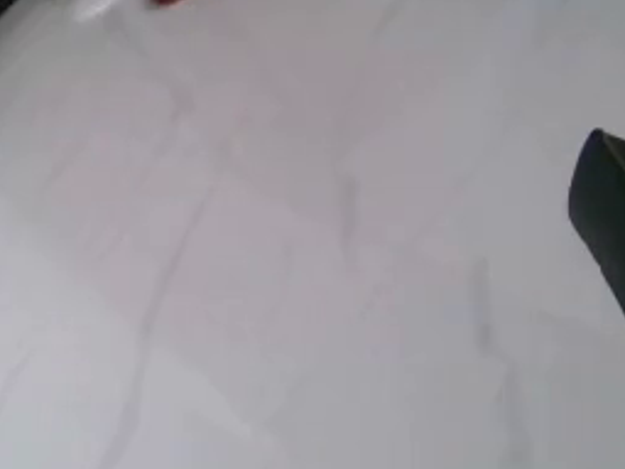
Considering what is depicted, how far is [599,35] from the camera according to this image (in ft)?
5.07

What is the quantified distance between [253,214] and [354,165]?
24.1 cm

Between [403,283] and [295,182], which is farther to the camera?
[295,182]

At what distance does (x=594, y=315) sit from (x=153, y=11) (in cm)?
200.6

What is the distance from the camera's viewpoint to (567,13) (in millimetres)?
1617

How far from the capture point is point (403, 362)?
130.6cm

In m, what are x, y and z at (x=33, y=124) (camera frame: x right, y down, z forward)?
(-0.972, -0.383, 2.645)

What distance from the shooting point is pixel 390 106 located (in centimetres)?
171.9

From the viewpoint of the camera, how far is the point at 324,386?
133.1 cm

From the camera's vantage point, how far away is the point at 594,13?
5.177 ft

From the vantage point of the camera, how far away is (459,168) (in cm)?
151.8

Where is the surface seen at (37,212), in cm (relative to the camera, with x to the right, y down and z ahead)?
(-78.8, -6.2, 219.7)

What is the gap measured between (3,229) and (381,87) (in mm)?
1189

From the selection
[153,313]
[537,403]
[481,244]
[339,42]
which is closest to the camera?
[537,403]

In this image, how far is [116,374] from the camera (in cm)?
158.0

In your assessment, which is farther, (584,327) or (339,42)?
(339,42)

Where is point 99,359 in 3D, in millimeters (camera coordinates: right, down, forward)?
(-448, 262, 1639)

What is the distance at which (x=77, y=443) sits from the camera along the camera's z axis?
1507 mm

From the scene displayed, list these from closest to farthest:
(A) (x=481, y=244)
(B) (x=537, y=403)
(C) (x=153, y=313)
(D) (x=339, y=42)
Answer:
(B) (x=537, y=403) → (A) (x=481, y=244) → (C) (x=153, y=313) → (D) (x=339, y=42)

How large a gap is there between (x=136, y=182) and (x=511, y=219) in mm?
1021

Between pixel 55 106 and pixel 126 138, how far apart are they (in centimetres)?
56.9

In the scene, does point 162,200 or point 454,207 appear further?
point 162,200

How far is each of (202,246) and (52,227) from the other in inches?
23.17
